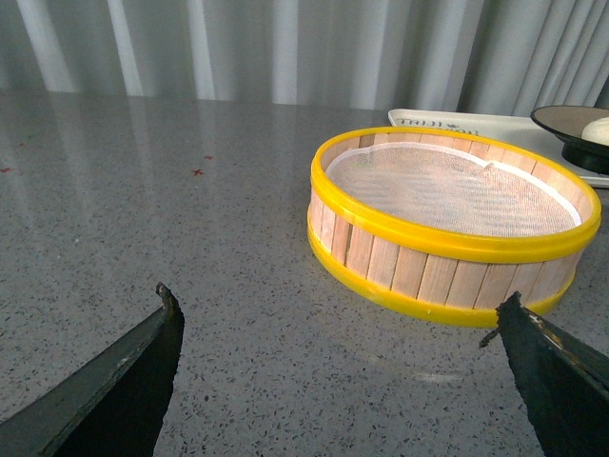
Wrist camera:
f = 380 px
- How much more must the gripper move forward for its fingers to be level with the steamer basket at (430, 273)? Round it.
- 12 centimeters or so.
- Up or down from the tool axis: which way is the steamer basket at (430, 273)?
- Go down.
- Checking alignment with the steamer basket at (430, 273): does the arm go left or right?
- Right.
